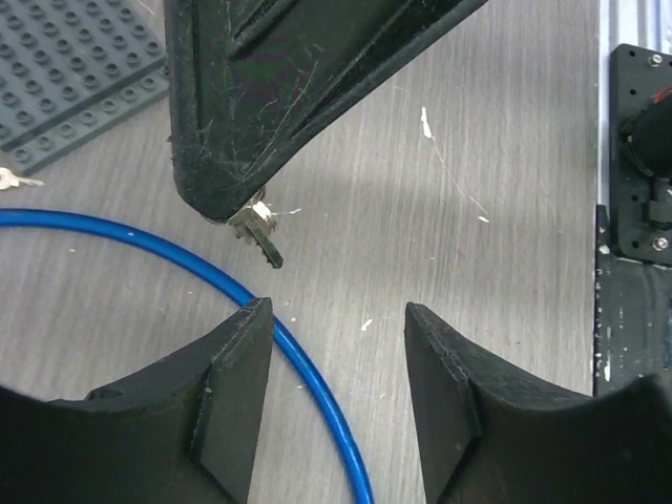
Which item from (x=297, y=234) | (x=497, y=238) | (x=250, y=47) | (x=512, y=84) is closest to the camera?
(x=250, y=47)

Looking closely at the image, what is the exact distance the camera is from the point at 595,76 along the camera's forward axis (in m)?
0.40

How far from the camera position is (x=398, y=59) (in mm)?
93

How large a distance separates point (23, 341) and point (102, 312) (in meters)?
0.05

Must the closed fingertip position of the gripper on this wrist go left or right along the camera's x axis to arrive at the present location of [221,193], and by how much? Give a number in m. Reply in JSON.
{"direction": "left", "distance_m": 0.025}

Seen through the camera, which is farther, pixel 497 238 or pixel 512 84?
pixel 512 84

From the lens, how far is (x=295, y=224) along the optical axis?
0.33 metres

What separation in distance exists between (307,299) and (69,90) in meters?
0.21

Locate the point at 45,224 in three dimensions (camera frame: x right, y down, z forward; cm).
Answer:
(-18.9, -1.8, 29.7)

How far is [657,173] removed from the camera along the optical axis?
359 mm

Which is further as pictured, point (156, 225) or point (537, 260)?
point (537, 260)

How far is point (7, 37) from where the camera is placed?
1.016 feet

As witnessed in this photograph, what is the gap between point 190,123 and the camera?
90 millimetres

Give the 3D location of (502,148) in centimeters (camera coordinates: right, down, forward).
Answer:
(13.6, -8.4, 36.7)

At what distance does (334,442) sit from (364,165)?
199mm

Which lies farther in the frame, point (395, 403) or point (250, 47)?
point (395, 403)

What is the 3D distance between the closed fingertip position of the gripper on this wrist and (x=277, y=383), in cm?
17.0

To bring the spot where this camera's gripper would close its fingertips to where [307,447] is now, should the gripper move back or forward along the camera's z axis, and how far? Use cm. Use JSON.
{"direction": "forward", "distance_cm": 14.5}

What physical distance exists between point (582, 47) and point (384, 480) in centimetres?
40.2

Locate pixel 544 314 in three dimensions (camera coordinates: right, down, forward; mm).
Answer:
(158, 47, 339)

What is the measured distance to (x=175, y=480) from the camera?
0.07 meters

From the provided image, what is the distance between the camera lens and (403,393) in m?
0.31

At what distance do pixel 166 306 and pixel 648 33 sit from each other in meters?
0.49

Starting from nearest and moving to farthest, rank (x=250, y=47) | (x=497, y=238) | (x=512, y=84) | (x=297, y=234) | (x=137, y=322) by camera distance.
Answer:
(x=250, y=47) → (x=137, y=322) → (x=297, y=234) → (x=497, y=238) → (x=512, y=84)

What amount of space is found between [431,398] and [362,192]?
0.25 metres

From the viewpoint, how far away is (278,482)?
287 millimetres

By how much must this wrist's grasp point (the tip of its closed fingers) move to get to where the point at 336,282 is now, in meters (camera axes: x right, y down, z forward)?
(0.001, 0.003, 0.173)
